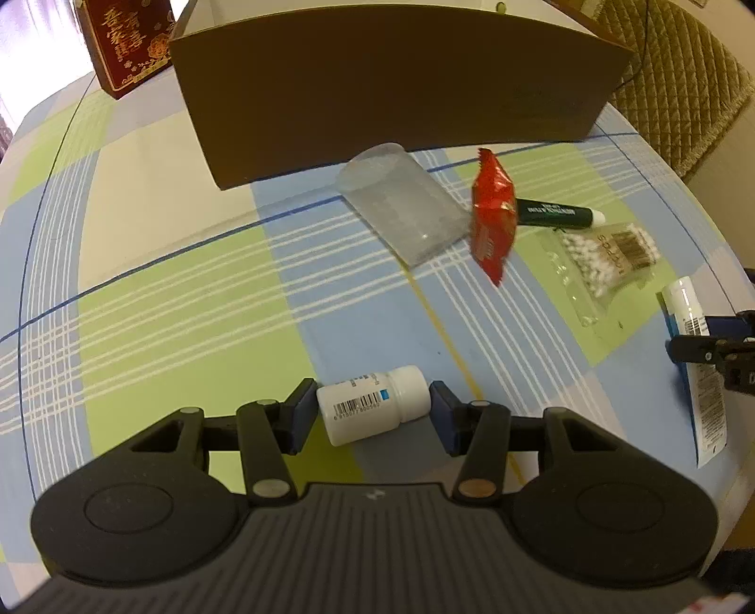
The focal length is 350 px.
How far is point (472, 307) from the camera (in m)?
0.192
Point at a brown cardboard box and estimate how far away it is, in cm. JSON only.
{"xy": [391, 80], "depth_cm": 17.5}
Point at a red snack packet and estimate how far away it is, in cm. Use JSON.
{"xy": [493, 217], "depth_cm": 17.2}
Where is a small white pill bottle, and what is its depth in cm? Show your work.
Pixel: (372, 403)
Edges: (369, 375), (383, 433)
Size in pixels = √((383 − 369)² + (433 − 375)²) = 60 px
Actual size ≈ 2.5 cm
Distance from the camera = focal length × actual size ÷ size in pixels = 350 × 2.5 ÷ 60 = 14.6 cm
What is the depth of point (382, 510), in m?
0.055
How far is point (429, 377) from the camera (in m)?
0.173
